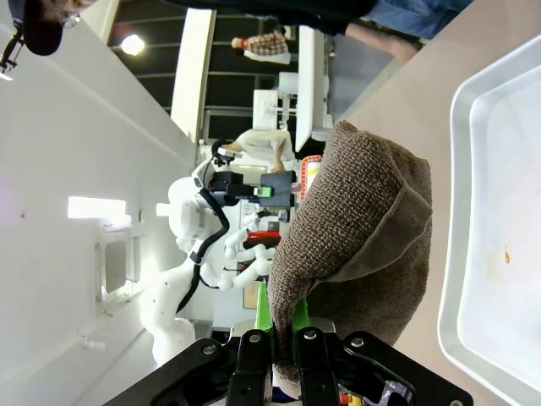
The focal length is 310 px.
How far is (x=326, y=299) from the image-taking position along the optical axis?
152 mm

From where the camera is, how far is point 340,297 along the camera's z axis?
0.152 m

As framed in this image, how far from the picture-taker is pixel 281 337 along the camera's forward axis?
122 millimetres

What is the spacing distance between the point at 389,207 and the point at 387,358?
58 millimetres

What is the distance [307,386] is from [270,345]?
0.029m

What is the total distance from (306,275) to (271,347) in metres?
0.032

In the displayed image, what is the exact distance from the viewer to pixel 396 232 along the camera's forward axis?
12.3 centimetres

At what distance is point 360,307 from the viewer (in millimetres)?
152

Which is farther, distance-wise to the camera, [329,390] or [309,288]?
[309,288]

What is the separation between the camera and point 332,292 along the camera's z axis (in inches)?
5.98

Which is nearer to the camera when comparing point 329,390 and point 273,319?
point 329,390

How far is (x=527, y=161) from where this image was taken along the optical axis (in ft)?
0.807

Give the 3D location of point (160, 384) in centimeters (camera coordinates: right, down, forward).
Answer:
(-3.3, 5.4, 8.4)

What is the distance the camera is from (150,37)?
200.23 inches

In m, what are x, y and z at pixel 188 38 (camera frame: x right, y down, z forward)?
(-1.406, -3.269, 5.047)

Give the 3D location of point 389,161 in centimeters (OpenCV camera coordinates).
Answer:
(5.1, -2.1, 11.6)

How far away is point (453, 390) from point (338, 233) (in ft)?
0.238

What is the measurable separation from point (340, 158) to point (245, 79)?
573.3 cm

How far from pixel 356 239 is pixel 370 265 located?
1.8 cm

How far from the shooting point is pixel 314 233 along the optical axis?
12.2cm
